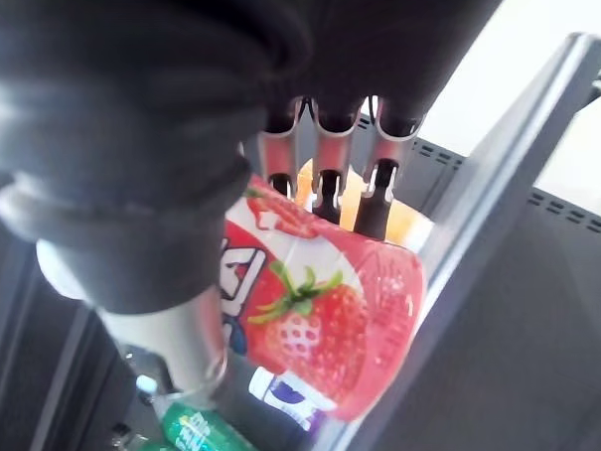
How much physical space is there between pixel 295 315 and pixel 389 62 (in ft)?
0.214

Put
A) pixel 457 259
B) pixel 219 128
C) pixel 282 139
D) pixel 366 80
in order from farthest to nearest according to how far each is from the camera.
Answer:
1. pixel 457 259
2. pixel 282 139
3. pixel 366 80
4. pixel 219 128

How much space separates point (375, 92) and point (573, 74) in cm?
13.8

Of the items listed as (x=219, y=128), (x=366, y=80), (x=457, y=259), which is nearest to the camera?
(x=219, y=128)

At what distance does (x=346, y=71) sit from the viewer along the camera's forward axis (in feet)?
0.223

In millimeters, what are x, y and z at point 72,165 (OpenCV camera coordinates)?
(-31, -8, 39)

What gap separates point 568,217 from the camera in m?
0.377

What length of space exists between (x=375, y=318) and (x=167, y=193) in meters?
0.063

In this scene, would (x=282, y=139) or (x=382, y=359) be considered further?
(x=282, y=139)

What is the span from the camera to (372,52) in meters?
0.063

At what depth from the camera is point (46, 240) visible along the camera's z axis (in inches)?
1.77

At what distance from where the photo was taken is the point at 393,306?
0.084 m

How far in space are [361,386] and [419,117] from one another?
85mm

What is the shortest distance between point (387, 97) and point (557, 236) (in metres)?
0.420

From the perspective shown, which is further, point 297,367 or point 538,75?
point 538,75

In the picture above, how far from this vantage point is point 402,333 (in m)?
0.083

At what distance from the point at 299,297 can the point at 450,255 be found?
0.381 ft

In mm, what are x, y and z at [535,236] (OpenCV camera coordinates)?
(291, 15, 383)

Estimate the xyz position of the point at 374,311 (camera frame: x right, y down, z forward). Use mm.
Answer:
(20, 24, 83)

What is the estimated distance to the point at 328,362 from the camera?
82 mm

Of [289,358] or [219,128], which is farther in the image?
[289,358]

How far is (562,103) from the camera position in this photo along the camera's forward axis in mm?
151

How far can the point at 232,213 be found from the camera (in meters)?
0.089
